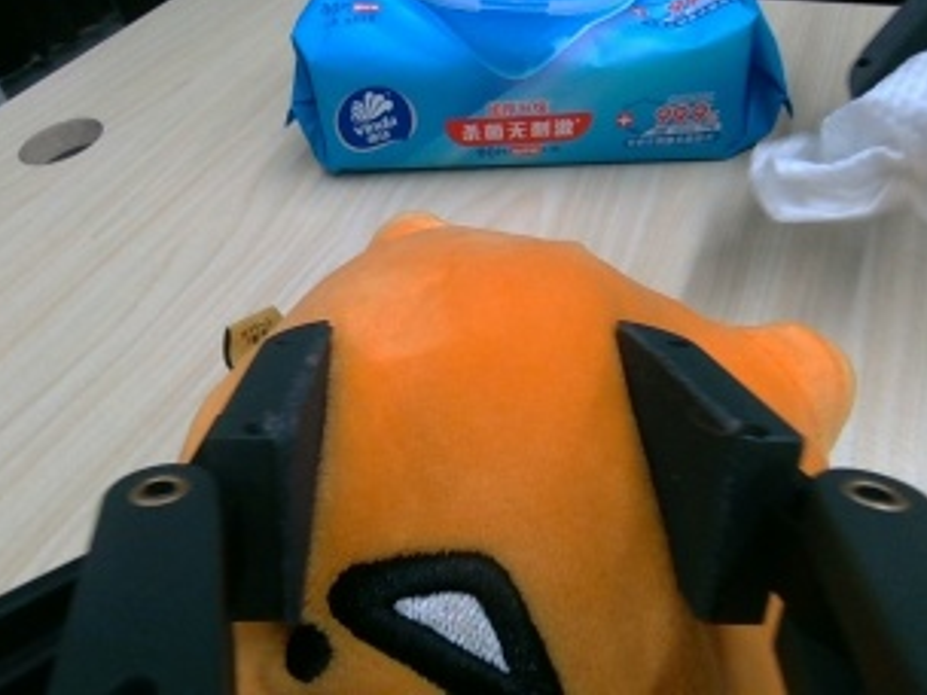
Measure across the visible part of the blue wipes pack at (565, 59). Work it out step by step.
Real size ≈ 19.5 cm
Edge pixels: (298, 70), (777, 52)
Size in the image = √((777 − 298)² + (70 − 52)²) = 479 px
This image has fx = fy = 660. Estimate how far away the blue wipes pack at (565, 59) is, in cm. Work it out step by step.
Depth = focal length × real size / size in the image = 660 × 19.5 / 479 = 26.9 cm
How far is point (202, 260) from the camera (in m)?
0.291
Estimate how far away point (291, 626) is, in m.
0.080
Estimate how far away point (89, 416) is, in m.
0.239
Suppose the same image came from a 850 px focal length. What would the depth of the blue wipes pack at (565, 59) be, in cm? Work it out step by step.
Depth = focal length × real size / size in the image = 850 × 19.5 / 479 = 34.6 cm
